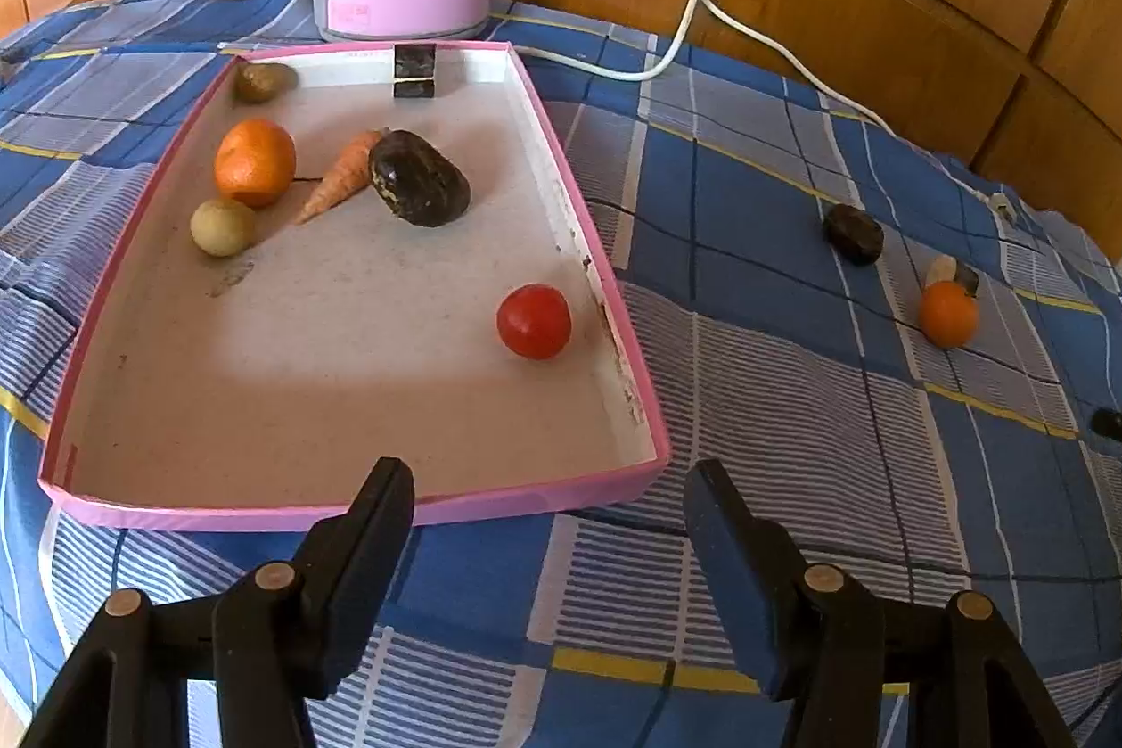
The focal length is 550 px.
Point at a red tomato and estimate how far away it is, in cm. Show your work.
Location: (533, 318)
Endpoints: (534, 283), (534, 358)
Apparent size = 358 - 283 = 75 px
Physical size ≈ 2.6 cm
Depth = focal length · physical size / apparent size = 550 · 2.6 / 75 = 19.1 cm
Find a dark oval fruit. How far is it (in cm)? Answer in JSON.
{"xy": [424, 190], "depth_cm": 21.3}
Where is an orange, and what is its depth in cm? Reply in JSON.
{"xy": [256, 153], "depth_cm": 20.8}
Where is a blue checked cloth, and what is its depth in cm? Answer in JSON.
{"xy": [513, 713], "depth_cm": 11.8}
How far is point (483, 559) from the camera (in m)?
0.148
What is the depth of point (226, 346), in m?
0.177
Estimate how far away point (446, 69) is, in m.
0.327
